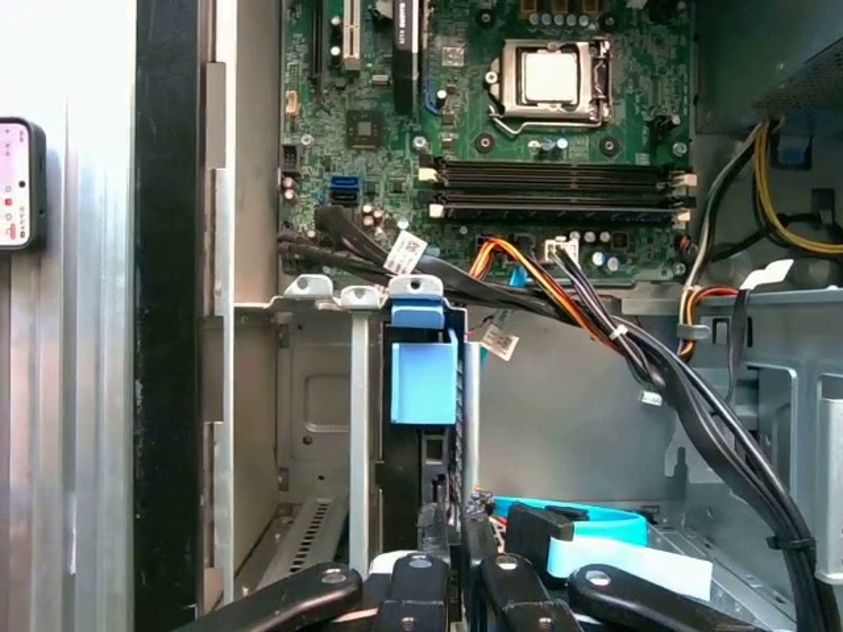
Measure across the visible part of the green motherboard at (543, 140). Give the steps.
Real size ≈ 24.3 cm
Edge pixels: (282, 137), (689, 142)
Apparent size = √((689 - 282)² + (142 - 137)²) = 407 px
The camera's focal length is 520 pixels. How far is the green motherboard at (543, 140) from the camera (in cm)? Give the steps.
Distance = focal length × real size / apparent size = 520 × 24.3 / 407 = 31.0 cm
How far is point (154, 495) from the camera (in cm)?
14.8
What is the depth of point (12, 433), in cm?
31.7
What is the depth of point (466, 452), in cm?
18.0
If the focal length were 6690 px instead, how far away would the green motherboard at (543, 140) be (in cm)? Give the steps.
Distance = focal length × real size / apparent size = 6690 × 24.3 / 407 = 399.4 cm
